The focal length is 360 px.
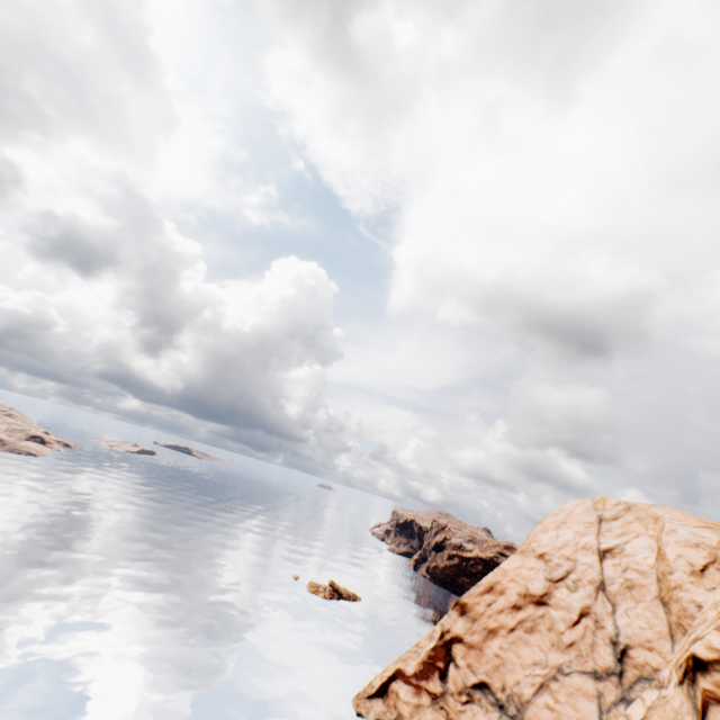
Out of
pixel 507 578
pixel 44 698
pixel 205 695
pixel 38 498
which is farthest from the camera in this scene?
pixel 38 498

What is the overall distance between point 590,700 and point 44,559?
6455 cm

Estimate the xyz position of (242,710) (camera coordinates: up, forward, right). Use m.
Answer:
(-31.45, 32.31, -10.55)

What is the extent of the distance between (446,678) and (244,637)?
24093 millimetres

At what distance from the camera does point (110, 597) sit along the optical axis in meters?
44.2

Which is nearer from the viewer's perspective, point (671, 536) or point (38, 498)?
point (671, 536)

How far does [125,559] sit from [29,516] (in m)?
21.5

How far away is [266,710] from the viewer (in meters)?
33.1

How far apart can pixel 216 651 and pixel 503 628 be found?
104ft

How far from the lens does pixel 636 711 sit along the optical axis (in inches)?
723

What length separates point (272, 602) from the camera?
5622cm

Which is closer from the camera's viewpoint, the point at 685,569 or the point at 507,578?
the point at 685,569

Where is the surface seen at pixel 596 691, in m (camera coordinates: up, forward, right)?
(-27.02, 29.36, 19.31)

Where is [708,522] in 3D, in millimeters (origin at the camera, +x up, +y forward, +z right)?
(-14492, 32094, 31041)

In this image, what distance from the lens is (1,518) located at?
58.2 metres

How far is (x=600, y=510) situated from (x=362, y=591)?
168ft

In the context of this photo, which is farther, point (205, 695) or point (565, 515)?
point (565, 515)

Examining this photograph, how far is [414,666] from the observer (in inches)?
1532

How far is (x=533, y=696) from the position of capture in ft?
106

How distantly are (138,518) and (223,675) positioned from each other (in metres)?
55.1

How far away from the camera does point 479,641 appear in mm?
40250

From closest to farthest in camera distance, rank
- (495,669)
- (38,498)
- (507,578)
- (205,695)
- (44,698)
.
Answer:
(44,698) → (205,695) → (495,669) → (507,578) → (38,498)

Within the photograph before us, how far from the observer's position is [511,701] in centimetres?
3381
